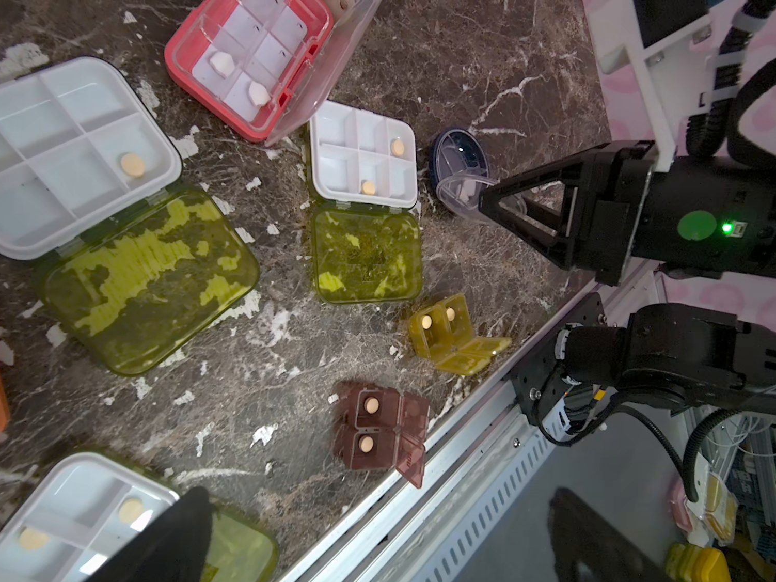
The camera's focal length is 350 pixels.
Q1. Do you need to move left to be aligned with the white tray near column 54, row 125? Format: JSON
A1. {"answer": true}

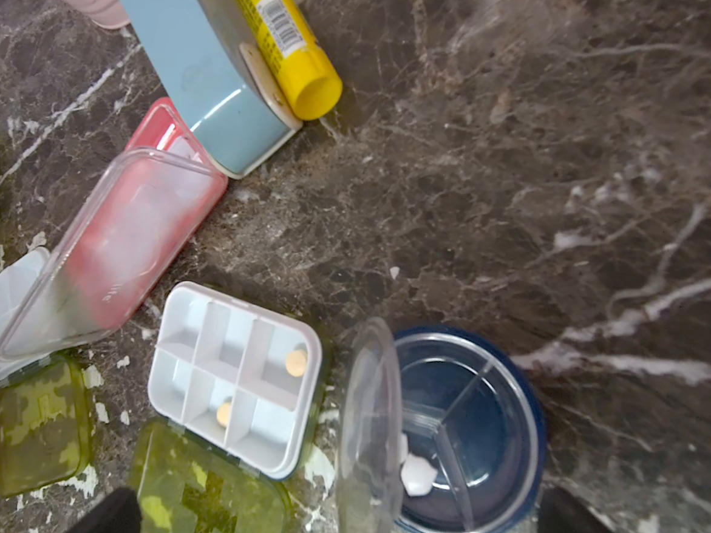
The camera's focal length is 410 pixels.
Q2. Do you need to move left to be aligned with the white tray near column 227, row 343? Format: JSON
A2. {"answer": true}

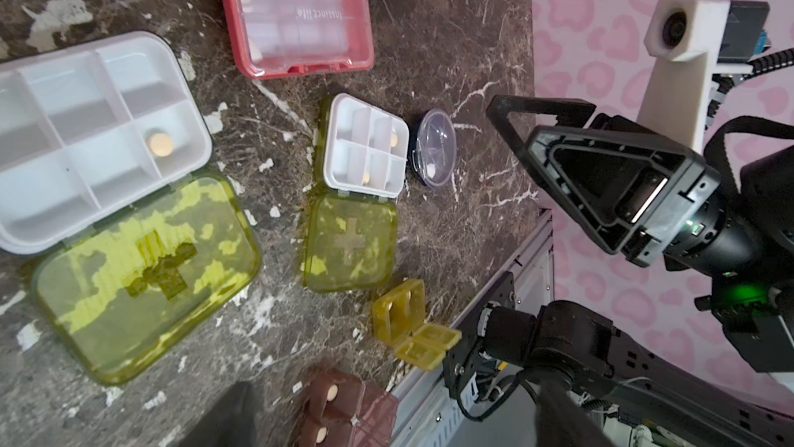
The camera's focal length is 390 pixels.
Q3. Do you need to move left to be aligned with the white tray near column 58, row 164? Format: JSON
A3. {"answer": true}

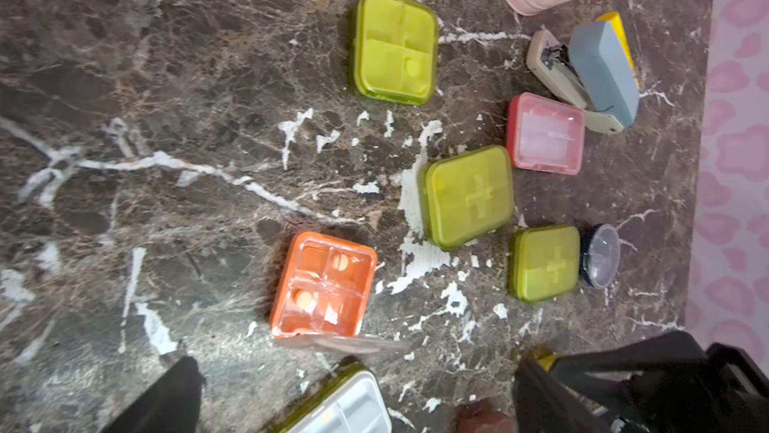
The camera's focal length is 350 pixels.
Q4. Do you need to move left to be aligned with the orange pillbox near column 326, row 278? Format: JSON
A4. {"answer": true}

